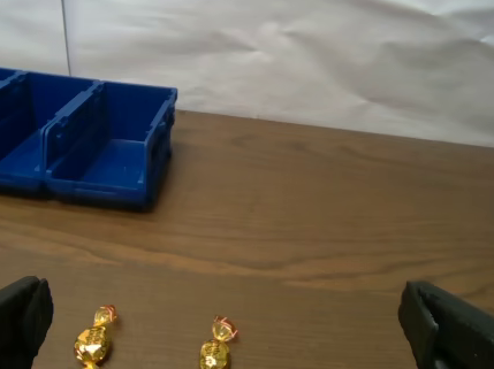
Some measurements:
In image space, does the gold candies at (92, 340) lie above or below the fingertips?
Below.
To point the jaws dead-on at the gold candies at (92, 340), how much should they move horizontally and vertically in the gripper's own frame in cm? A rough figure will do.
9 cm to the left / 15 cm down.
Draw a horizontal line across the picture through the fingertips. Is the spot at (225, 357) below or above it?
Below.
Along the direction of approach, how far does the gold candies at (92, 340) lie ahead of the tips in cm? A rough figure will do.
Approximately 9 cm.
